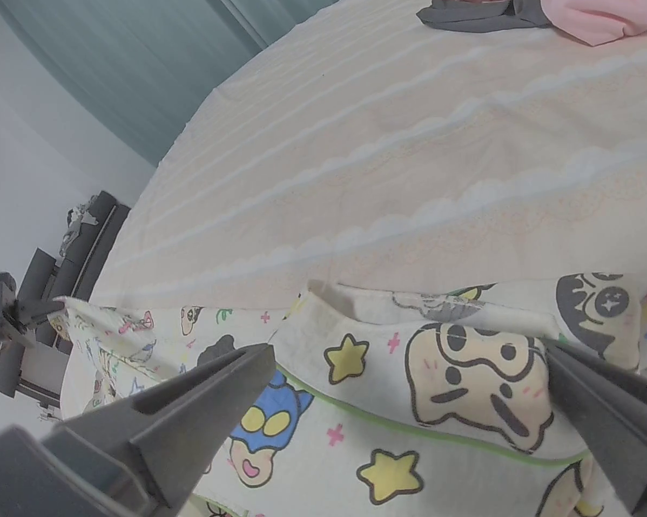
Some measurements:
| distant one of the point at column 578, row 93, the point at column 353, row 152 | the point at column 353, row 152 |
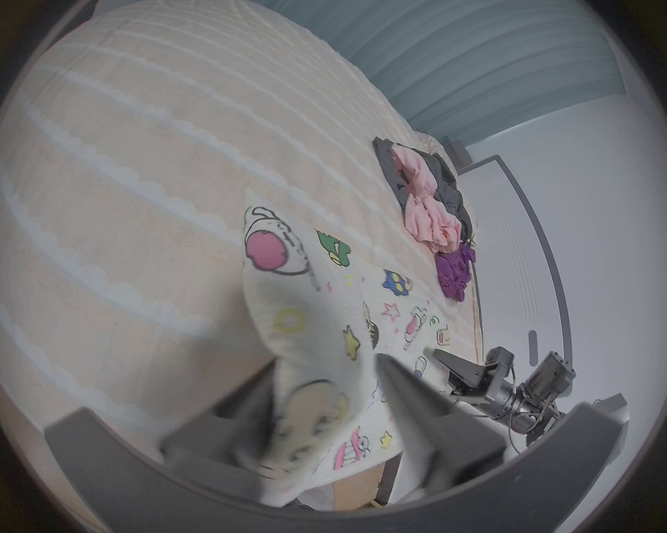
| distant one of the point at column 182, row 303, the point at column 253, row 125 | the point at column 253, row 125 |
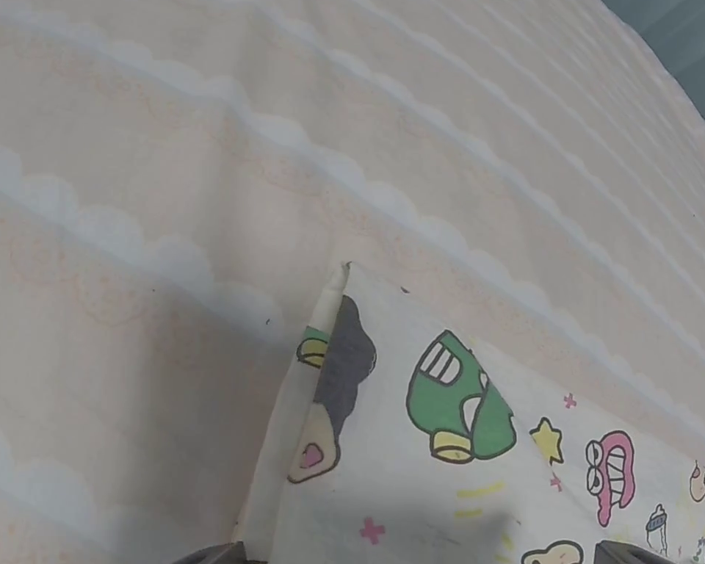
| distant one of the point at column 298, row 45, the point at column 156, row 78 | the point at column 298, row 45 |
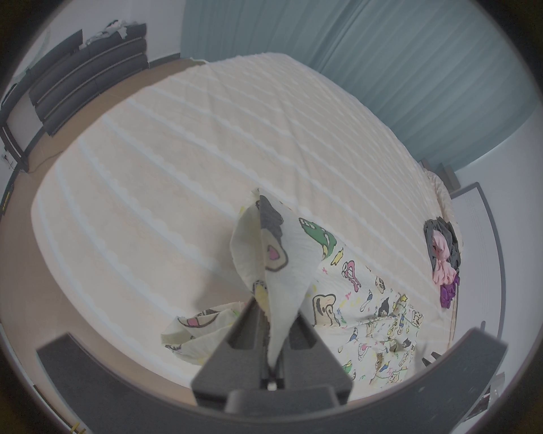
| distant one of the point at column 140, row 258, the point at column 377, row 267 | the point at column 377, row 267 |
